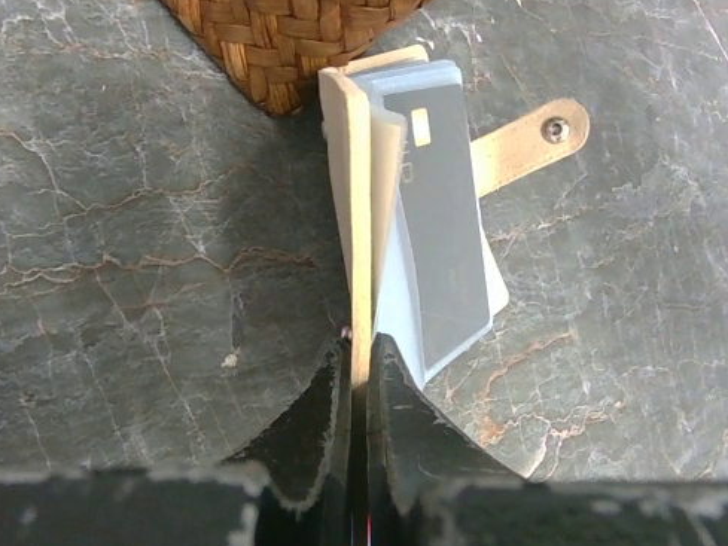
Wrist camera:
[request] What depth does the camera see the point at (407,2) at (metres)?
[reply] 0.155
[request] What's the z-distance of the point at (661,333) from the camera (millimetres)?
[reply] 323
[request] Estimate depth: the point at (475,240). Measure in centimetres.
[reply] 23.0
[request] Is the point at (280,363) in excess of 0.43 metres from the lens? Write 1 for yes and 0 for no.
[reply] 0
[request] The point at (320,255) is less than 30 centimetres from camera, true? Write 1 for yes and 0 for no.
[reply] 1
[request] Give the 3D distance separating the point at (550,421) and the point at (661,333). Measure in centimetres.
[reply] 10.4
